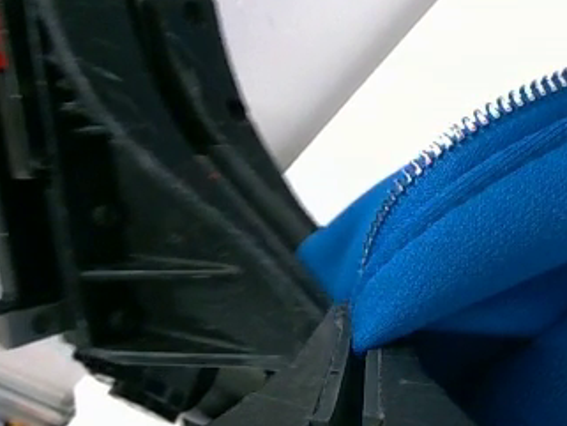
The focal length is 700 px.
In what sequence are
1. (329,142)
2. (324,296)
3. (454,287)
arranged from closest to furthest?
(454,287) < (324,296) < (329,142)

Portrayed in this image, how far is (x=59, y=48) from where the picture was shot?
0.609ft

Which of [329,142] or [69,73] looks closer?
[69,73]

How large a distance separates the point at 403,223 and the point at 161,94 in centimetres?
10.4

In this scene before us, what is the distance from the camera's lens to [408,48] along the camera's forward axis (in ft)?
2.458

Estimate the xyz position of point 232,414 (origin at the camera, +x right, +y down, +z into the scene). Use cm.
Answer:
(-0.6, 2.5, 8.9)

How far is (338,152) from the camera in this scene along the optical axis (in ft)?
2.409

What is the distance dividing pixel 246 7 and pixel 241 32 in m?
0.026

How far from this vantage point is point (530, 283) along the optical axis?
0.386 ft

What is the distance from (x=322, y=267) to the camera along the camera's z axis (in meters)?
0.170

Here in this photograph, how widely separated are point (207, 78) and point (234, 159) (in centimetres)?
2.9

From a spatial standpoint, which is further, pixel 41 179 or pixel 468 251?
pixel 41 179

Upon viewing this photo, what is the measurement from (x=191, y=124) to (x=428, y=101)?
49.3cm

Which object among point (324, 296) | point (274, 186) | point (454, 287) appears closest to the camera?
point (454, 287)

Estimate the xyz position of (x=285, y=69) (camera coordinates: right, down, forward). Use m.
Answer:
(0.004, -0.160, 0.788)

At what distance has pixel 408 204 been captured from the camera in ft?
0.419

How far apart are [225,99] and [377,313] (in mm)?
110

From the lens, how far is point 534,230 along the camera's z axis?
107mm

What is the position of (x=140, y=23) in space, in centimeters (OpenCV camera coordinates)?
(-4.0, -5.3, 20.5)

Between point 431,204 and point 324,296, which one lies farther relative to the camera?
point 324,296

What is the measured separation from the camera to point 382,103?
0.725 meters

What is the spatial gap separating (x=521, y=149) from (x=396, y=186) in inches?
1.07

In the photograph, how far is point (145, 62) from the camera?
203 mm
